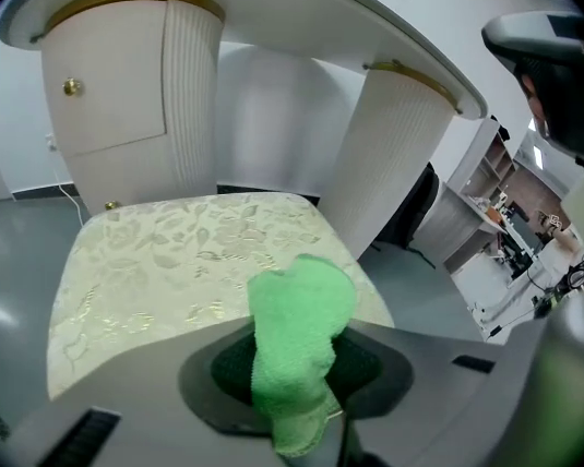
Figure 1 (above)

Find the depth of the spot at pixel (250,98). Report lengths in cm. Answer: 54.0 centimeters.
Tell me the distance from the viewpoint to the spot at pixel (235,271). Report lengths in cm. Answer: 13.2 centimeters.
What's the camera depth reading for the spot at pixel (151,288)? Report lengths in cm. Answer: 10.2 centimeters.
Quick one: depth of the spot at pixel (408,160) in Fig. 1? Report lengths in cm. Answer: 37.3 centimeters.
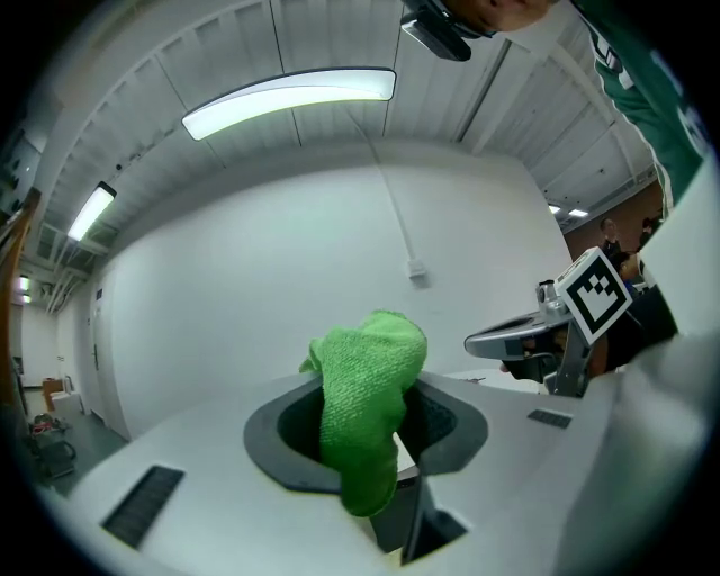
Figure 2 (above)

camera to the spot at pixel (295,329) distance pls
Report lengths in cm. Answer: 79.2 centimeters.
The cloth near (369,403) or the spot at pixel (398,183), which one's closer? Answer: The cloth near (369,403).
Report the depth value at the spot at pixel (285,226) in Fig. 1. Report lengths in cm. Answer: 18.6 centimeters.
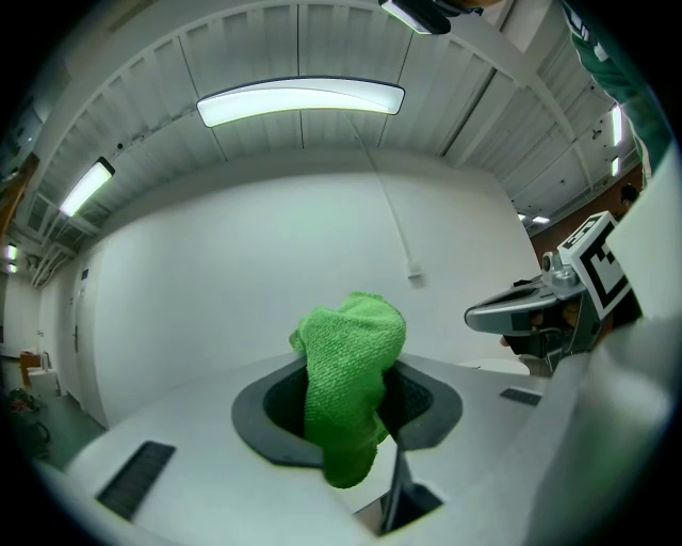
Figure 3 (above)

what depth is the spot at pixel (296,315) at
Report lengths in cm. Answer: 76.5 centimeters.
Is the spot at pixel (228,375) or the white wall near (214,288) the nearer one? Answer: The spot at pixel (228,375).
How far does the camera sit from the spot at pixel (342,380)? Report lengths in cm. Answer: 7.2 centimeters.
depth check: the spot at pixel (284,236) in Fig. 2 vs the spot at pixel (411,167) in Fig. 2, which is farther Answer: The spot at pixel (411,167) in Fig. 2.
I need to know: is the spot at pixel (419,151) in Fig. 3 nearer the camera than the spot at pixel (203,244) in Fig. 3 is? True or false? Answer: False.
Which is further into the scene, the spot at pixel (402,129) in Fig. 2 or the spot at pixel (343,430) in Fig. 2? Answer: The spot at pixel (402,129) in Fig. 2.
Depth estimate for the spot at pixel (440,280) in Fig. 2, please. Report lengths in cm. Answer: 88.7 centimeters.
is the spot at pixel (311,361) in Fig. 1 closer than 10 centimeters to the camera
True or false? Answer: True.
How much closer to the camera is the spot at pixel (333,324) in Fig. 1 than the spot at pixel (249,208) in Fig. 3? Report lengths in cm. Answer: 83.2 centimeters.
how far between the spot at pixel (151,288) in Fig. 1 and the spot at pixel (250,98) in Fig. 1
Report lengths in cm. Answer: 73.2 centimeters.
